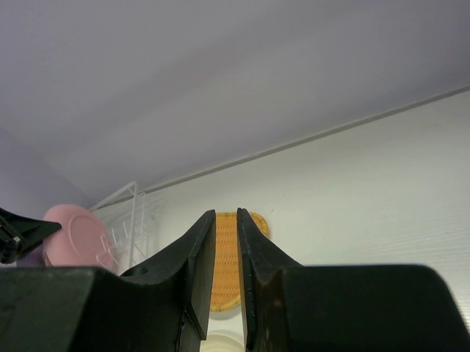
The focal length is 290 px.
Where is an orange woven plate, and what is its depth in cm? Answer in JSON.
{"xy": [225, 284], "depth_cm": 49.0}
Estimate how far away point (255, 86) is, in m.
0.64
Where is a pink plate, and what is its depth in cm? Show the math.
Pixel: (82, 242)
Endpoints: (51, 236), (108, 237)
Size in pixels = √((108 − 51)² + (237 − 236)²) = 57 px
True size ≈ 13.0 cm
Distance = focal length × true size ÷ size in pixels = 290 × 13.0 ÷ 57 = 66.1 cm
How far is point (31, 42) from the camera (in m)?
0.63
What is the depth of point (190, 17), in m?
0.55
